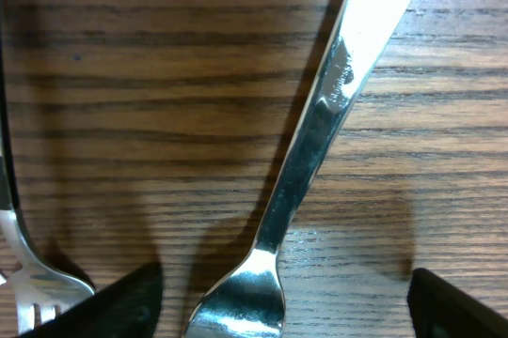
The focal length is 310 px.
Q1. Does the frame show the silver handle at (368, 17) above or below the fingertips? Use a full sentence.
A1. The silver handle at (368, 17) appears above the fingertips in the frame.

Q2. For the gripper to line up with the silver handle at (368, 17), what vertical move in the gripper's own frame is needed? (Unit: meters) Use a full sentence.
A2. In gripper coordinates, the vertical delta from the gripper's pointing axis to the silver handle at (368, 17) is 0.073 m up.

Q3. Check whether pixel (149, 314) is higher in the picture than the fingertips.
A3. No.

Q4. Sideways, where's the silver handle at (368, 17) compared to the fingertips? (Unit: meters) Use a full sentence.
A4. Taken left-right from the claw, the silver handle at (368, 17) is located 0.019 m to the right.

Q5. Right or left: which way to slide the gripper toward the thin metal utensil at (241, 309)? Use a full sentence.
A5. To line up with the thin metal utensil at (241, 309), the gripper must shift left.

